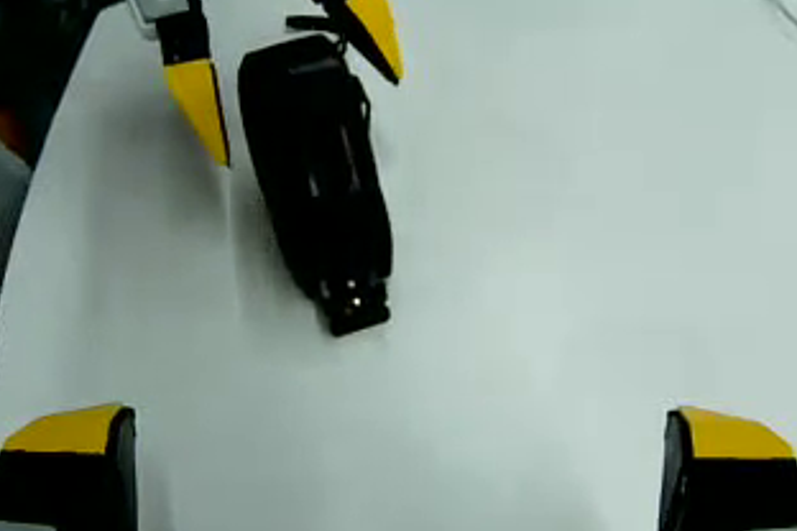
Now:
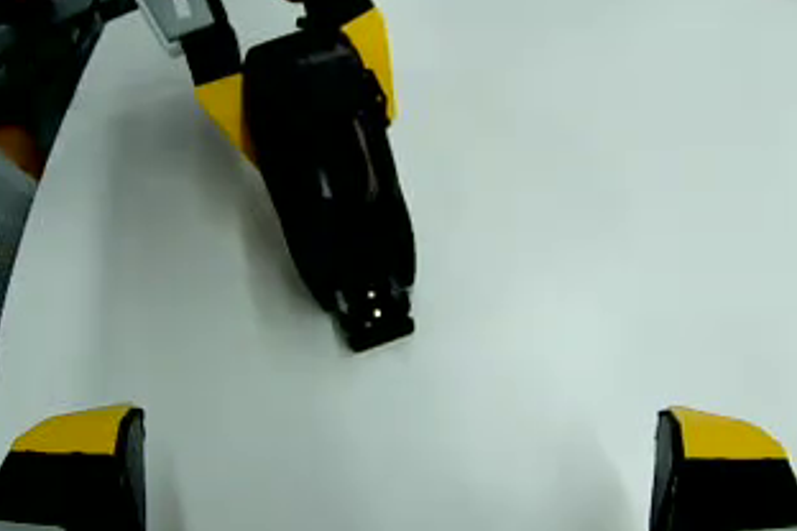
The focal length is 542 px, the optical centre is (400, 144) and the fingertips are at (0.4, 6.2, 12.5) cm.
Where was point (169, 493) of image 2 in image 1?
[159, 485]
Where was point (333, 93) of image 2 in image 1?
[320, 98]
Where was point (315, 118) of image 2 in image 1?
[304, 122]
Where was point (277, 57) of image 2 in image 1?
[270, 64]
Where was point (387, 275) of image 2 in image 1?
[367, 267]
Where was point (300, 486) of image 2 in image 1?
[282, 466]
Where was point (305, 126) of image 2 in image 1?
[295, 129]
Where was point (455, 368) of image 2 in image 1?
[429, 357]
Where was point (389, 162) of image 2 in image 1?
[370, 161]
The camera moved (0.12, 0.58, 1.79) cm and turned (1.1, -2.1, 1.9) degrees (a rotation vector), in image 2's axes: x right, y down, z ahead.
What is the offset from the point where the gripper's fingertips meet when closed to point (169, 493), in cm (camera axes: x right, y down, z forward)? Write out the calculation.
In image 1: (159, 485)
Lens distortion: too large to triangulate
Depth by eye ≈ 14.3 cm
Right of the camera ≈ -7.8 cm
Down from the camera ≈ 11.8 cm
From the fingertips = (right, down, depth) - fingertips = (-7.8, 11.8, 14.3) - (0.4, 6.2, 12.5) = (-8.2, 5.6, 1.8) cm
Between the fingers? no
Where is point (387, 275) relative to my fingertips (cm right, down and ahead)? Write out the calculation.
In image 1: (367, 267)
Lens distortion: small
With the camera's turn undone = (367, 267) rotated by (-1.1, 2.1, -1.9) degrees = (391, 279)
Disparity in x = 391 - 387 = 4 px, too small to triangulate
Depth by eye ≈ 18.4 cm
Right of the camera ≈ -0.4 cm
Down from the camera ≈ 4.6 cm
From the fingertips = (right, down, depth) - fingertips = (-0.4, 4.6, 18.4) - (0.4, 6.2, 12.5) = (-0.8, -1.6, 5.9) cm
Between the fingers? no
